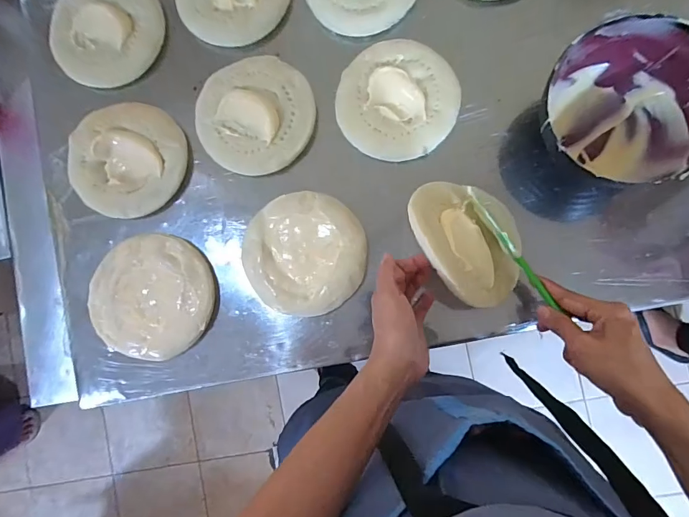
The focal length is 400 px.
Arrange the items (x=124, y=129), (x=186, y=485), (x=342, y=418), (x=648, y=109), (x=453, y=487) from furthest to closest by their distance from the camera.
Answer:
1. (x=186, y=485)
2. (x=124, y=129)
3. (x=648, y=109)
4. (x=342, y=418)
5. (x=453, y=487)

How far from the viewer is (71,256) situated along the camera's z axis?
0.50m

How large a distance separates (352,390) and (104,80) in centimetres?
49.9

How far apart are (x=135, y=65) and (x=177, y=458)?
1229 mm

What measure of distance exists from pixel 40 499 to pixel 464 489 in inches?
66.02

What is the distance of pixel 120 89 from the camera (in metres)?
0.52

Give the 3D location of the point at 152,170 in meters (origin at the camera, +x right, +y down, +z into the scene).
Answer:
(-0.237, -0.108, 0.490)

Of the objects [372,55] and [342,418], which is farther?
[372,55]

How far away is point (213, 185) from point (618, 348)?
0.46 m

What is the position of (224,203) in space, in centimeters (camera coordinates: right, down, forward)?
(-15.3, -7.0, 50.5)

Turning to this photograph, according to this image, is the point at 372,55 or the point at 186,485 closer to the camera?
the point at 372,55

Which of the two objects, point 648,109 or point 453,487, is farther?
point 648,109

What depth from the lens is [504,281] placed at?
431 millimetres

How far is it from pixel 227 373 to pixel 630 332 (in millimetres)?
427

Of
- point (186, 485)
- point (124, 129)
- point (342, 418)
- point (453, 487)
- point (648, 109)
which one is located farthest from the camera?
point (186, 485)

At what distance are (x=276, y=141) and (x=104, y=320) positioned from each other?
304 mm

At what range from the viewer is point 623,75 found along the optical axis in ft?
1.44

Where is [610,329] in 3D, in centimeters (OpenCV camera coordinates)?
(22.9, 6.1, 34.1)

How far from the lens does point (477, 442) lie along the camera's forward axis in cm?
33.1

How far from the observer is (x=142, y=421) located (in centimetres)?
130.4

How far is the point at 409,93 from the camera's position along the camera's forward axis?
0.47 metres

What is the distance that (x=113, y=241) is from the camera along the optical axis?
0.50 m

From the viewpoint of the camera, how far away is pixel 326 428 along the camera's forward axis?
32.3 centimetres
